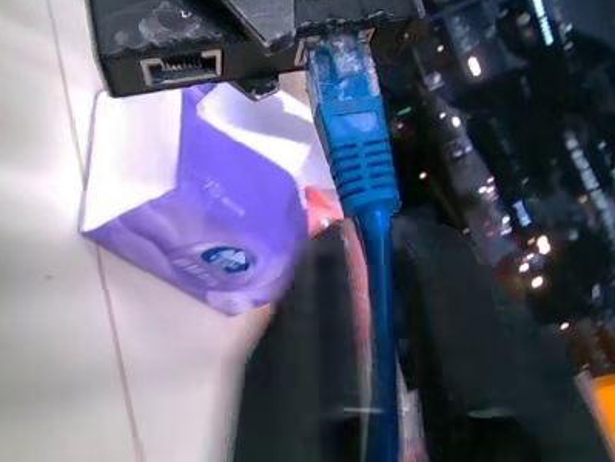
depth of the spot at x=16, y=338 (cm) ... 23.6
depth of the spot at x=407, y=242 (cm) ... 8.8
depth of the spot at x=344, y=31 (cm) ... 10.4
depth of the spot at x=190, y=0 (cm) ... 9.8
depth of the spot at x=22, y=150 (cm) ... 28.0
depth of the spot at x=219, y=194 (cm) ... 30.9
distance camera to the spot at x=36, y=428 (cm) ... 22.8
